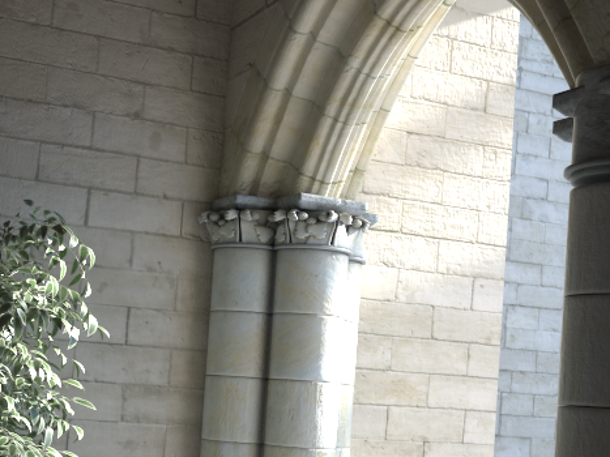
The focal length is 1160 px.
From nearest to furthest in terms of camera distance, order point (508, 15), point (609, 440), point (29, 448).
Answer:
point (609, 440) < point (29, 448) < point (508, 15)

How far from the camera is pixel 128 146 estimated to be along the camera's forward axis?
4141mm

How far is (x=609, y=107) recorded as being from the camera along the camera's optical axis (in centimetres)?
248

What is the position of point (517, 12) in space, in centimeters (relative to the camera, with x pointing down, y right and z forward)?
(-89, 88, 503)

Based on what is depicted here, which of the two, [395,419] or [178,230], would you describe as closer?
[178,230]

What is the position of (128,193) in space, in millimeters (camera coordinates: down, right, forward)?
(-123, -629, 4123)

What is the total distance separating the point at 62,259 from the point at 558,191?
14.9ft

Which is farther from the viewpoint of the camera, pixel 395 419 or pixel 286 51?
pixel 395 419

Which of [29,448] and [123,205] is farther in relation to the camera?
[123,205]

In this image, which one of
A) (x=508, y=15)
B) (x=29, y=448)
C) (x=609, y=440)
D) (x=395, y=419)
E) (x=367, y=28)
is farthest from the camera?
(x=508, y=15)

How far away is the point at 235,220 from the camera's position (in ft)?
13.4

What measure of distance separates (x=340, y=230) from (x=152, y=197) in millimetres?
690

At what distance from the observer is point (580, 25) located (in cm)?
263

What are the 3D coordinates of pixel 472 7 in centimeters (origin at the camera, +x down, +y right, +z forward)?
(-89, 68, 492)

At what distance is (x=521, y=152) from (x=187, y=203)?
3688 mm

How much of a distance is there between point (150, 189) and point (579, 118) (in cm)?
197

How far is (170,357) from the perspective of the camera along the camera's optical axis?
413cm

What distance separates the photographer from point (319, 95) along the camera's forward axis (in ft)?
13.2

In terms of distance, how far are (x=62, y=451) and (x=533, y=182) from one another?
14.9ft

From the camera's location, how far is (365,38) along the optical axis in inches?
150

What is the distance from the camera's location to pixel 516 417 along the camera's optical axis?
23.7 ft

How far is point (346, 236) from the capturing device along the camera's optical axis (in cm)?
408

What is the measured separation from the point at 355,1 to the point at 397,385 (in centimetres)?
155
